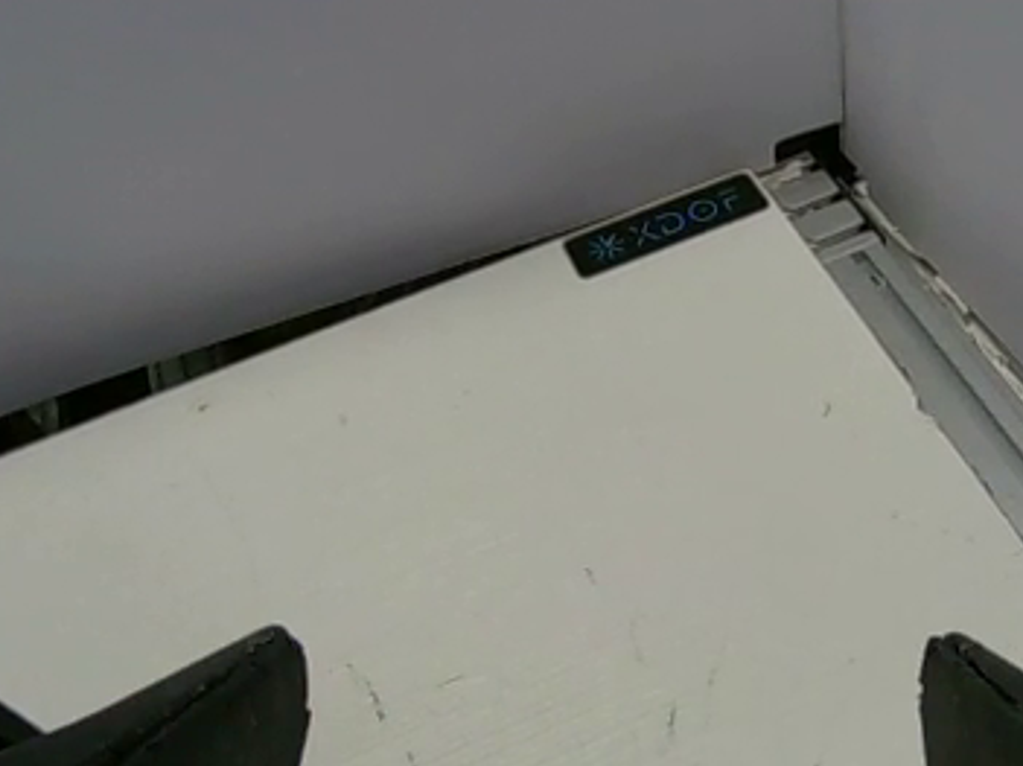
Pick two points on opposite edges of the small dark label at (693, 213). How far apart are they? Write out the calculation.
Physical size: about 11.0 cm
Edges: (572, 259), (760, 189)
Apparent size = sqrt((760 - 572)^2 + (259 - 189)^2) = 201 px
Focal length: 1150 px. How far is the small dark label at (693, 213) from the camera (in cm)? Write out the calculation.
Depth = focal length * physical size / apparent size = 1150 * 11.0 / 201 = 62.9 cm
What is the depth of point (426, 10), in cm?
52.1
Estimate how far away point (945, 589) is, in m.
0.47
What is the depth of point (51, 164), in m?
0.52
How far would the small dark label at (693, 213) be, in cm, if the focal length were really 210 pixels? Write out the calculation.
Depth = focal length * physical size / apparent size = 210 * 11.0 / 201 = 11.5 cm
